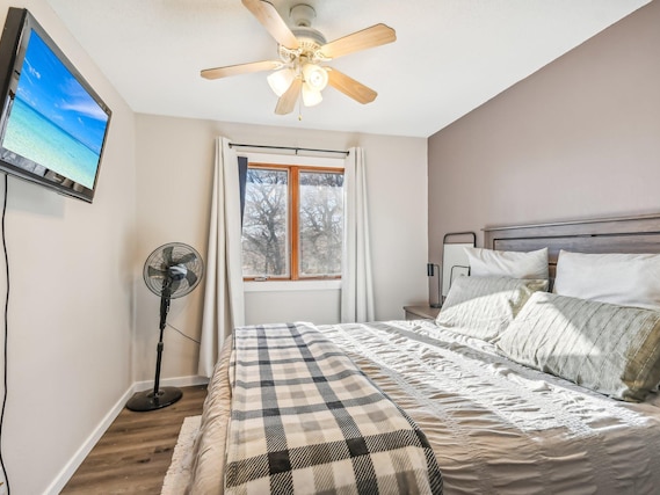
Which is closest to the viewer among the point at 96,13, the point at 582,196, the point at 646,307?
the point at 646,307

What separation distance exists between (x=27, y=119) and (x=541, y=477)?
204cm

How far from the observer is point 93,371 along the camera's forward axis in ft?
6.89

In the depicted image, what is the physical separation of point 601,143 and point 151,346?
11.9 feet

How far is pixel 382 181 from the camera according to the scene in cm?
353

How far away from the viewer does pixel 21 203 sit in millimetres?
1412

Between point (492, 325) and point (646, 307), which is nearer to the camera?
point (646, 307)

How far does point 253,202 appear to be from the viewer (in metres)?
3.30

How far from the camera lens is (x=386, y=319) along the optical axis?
3.50m

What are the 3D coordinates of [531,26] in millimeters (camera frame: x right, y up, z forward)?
(1093, 1203, 1832)

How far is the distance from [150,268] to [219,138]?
1.31m

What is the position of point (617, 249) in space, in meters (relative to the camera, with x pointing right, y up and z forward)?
(1.52, -0.01, 1.80)

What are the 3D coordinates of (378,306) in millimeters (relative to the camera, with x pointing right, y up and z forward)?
(506, -621, 3505)

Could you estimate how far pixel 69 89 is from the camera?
1406mm

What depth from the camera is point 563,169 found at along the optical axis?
2.15 m

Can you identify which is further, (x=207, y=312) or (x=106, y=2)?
(x=207, y=312)

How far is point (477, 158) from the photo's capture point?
2920 mm

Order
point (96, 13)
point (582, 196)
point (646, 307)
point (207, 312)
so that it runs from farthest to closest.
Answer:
point (207, 312), point (582, 196), point (96, 13), point (646, 307)

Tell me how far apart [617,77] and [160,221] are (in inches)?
132

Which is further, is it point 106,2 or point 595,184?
point 595,184

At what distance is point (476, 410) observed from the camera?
1.15 m

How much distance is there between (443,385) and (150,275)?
227 centimetres

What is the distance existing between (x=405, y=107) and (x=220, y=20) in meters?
1.66
